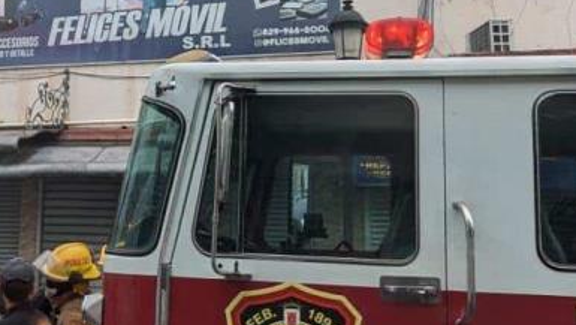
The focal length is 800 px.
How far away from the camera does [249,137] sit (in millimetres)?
3353

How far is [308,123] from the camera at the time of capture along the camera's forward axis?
340 cm

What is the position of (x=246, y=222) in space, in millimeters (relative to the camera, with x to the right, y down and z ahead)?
(-177, 245, 3322)

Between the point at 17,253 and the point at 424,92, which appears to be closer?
the point at 424,92

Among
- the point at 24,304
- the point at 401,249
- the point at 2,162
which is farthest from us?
the point at 2,162

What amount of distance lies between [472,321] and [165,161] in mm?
1375

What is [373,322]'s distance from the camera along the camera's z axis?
3.21 m

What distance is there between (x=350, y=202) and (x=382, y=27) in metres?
1.26

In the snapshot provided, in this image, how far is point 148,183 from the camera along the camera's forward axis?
3.45m

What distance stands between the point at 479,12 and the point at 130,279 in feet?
25.5

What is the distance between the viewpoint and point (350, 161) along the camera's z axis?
338cm

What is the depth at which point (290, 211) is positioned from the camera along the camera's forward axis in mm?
3351

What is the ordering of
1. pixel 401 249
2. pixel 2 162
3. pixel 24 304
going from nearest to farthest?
pixel 401 249 < pixel 24 304 < pixel 2 162

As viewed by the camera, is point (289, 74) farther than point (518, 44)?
No

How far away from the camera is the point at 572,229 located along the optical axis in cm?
328

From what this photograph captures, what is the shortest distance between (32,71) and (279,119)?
27.5 feet

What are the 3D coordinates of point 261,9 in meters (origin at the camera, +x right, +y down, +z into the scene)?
(-0.36, -1.98, 10.37)

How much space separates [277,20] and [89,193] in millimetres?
3449

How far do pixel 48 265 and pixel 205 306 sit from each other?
1903 mm

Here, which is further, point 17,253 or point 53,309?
point 17,253

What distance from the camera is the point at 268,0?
10385 millimetres

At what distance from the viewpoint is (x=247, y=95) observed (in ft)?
11.0

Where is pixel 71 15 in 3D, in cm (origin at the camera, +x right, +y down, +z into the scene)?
(-301, -204, 1084)
